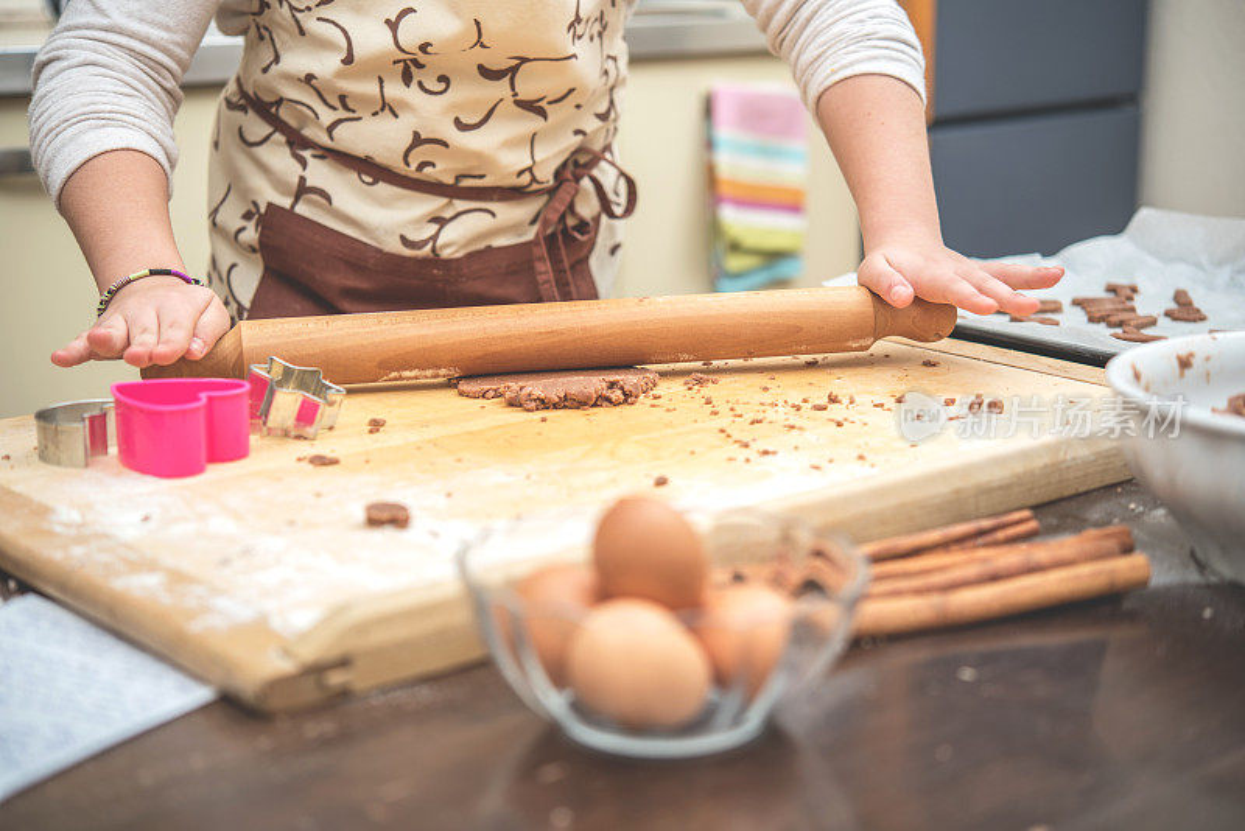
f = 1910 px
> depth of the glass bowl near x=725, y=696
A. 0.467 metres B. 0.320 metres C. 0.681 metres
C.
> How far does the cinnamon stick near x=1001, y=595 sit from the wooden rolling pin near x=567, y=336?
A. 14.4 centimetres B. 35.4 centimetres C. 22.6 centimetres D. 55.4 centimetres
B.
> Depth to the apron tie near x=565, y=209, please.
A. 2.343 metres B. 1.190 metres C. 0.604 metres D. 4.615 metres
B.
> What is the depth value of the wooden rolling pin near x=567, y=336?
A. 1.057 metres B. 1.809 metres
A.
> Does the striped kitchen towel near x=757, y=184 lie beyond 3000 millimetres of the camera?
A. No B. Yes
A.
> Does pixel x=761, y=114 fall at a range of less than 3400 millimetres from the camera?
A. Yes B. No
A.
